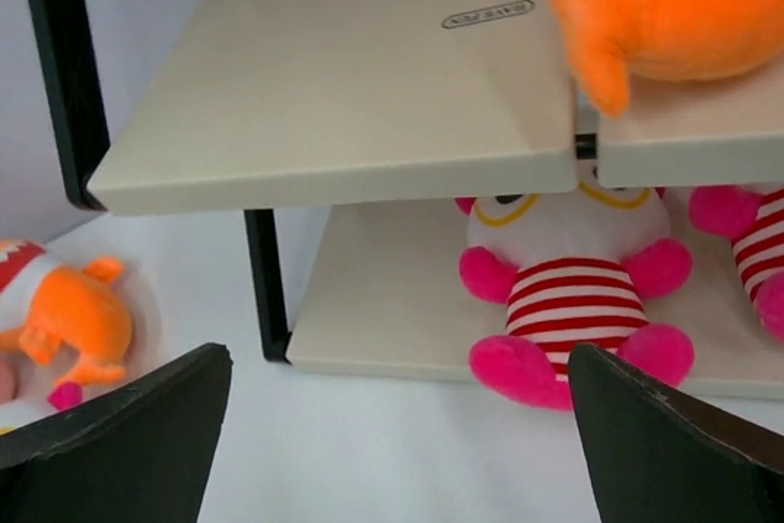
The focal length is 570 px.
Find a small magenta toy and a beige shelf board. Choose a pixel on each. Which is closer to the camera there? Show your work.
Small magenta toy: pixel (574, 259), depth ≈ 33.2 cm
Beige shelf board: pixel (323, 88), depth ≈ 26.1 cm
Compare the depths: 26.1 < 33.2
Answer: beige shelf board
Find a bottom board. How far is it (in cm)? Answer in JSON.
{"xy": [389, 310], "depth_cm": 43.1}
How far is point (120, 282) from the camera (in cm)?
58.3
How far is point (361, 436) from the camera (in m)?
0.415
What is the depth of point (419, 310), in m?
0.423
